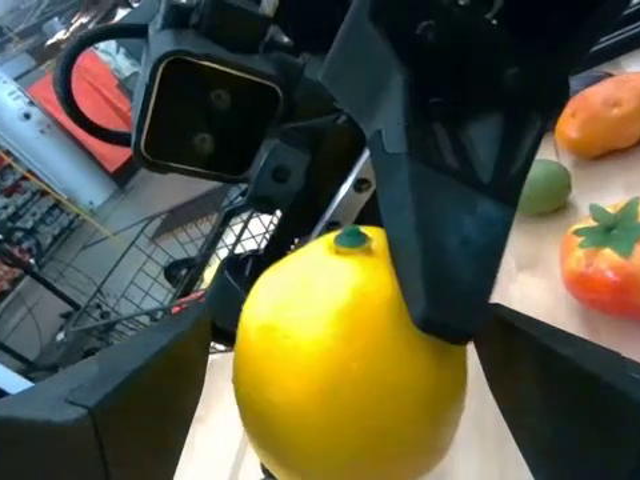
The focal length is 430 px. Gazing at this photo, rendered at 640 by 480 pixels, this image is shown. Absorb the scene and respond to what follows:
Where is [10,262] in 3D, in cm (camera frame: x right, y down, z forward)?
(-209.5, 14.9, 281.8)

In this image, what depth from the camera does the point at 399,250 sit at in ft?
0.262

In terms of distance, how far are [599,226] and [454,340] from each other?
0.266 meters

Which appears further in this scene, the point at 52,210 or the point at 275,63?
the point at 52,210

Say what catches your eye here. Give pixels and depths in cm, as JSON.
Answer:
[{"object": "lemon", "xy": [340, 348], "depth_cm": 7.6}]

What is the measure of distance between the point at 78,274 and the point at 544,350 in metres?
4.716

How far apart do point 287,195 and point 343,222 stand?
0.074ft

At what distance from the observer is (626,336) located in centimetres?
28.7

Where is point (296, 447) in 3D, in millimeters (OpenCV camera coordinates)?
(-5, 39, 81)

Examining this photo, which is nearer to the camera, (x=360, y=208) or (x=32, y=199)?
(x=360, y=208)

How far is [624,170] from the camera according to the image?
38.4 cm

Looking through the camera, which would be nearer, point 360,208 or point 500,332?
point 500,332

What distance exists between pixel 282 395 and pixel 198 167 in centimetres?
10.4

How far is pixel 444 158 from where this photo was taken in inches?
3.57

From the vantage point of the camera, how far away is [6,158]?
5199mm

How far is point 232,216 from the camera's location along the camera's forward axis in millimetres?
805

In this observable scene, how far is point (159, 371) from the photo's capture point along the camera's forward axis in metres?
0.076

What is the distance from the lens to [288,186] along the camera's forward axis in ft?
0.508
